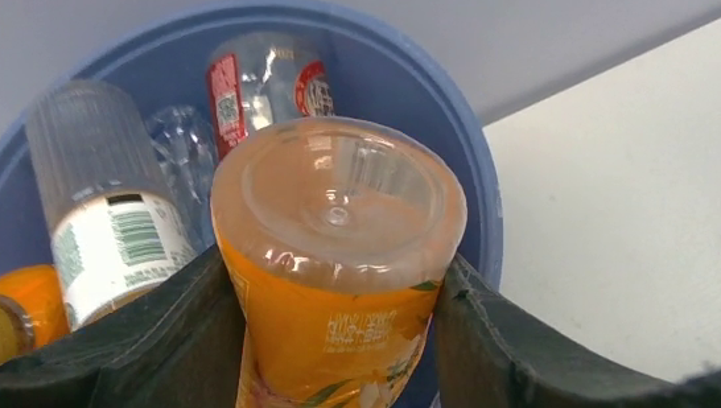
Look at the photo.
Operator: what is distance of the surface at (71, 250) to the camera
(Unit: cm) Format: JSON
Robot: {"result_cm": 21.5}
Operator: nearer the camera? the surface at (184, 165) or the surface at (658, 12)
Format: JSON
Robot: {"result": "surface at (184, 165)"}
Operator: What depth does the camera see the surface at (432, 247) at? (Unit: cm) Format: JSON
Robot: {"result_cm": 11.6}
Operator: How far back from the lens is the surface at (355, 210)? (Unit: cm) Format: JSON
Robot: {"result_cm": 12.3}
Operator: So how far away from us is the surface at (629, 210) in this picture? (Unit: cm) Format: JSON
Robot: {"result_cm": 47.2}
Operator: Based on this photo, what's the distance between the surface at (355, 210) and the surface at (184, 165)? (Unit: cm) Format: JSON
Robot: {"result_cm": 17.1}
Operator: Camera distance of the surface at (246, 160)? (Unit: cm) Format: JSON
Robot: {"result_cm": 12.6}
